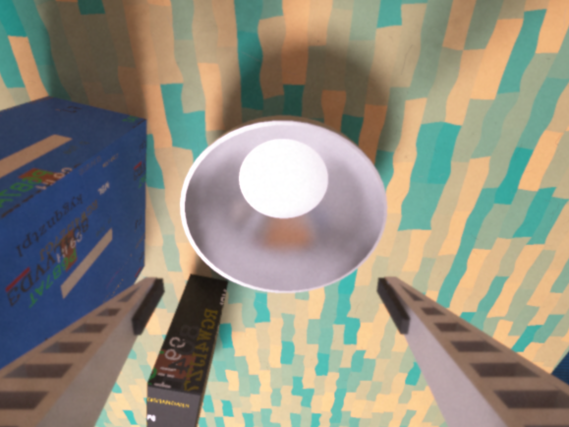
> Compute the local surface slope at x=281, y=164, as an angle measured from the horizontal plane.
About 0°
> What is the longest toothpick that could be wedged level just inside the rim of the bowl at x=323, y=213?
About 8.8 cm
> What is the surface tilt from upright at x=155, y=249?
About 90°
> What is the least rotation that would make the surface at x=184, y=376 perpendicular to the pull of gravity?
About 90°
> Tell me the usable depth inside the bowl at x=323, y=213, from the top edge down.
About 3.8 cm
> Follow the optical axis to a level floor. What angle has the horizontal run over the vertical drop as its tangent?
About 34°
